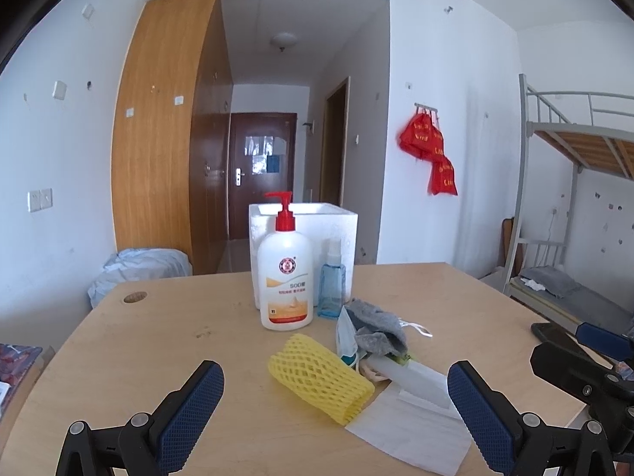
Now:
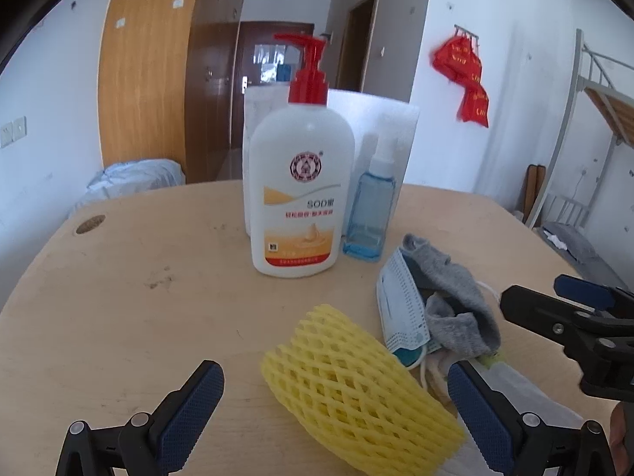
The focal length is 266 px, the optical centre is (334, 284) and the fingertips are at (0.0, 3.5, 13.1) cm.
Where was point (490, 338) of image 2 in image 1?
[398, 345]
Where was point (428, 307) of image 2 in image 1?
[357, 333]
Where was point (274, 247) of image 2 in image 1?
[274, 311]
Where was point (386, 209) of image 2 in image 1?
[340, 285]
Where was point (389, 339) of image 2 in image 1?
[339, 353]
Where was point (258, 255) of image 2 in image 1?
[264, 317]
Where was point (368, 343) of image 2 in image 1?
[321, 348]
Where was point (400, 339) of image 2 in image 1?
[344, 352]
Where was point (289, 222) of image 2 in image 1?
[281, 297]
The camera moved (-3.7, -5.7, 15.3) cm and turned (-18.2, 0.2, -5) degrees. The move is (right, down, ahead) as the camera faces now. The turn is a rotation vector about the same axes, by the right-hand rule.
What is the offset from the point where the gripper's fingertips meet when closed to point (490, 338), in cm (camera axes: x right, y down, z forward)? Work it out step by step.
Same point in image 1: (398, 345)
Lens distortion: too large to triangulate
Depth ≈ 16.3 cm
Right of the camera ≈ 11.1 cm
Down from the camera ≈ 3.8 cm
From the fingertips = (right, down, depth) − fingertips = (11.1, 3.8, 16.3) − (0.0, 3.5, 13.1) = (11.1, 0.3, 3.2) cm
Between the fingers? no
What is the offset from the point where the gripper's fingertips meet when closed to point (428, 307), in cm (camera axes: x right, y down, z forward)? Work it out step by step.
Same point in image 1: (357, 333)
Lens distortion: small
Without the rotation = (357, 333) rotated by (18.2, -0.2, 5) degrees = (355, 250)
Disparity in x = 355 − 428 = -73 px
Pixels from centre = 355 − 334 = 21 px
Depth = (focal length × move right − pixels from centre × move ahead) ÷ disparity = (266 × (-3.7) − 21 × 15.3) ÷ (-73) = (-984.2 − 321.3) ÷ (-73) = -1305.5 ÷ (-73) = 17.9 cm
Right of the camera ≈ 6.6 cm
Down from the camera ≈ 1.6 cm
From the fingertips = (right, down, depth) − fingertips = (6.6, 1.6, 17.9) − (0.0, 3.5, 13.1) = (6.6, -1.9, 4.8) cm
Between the fingers? no
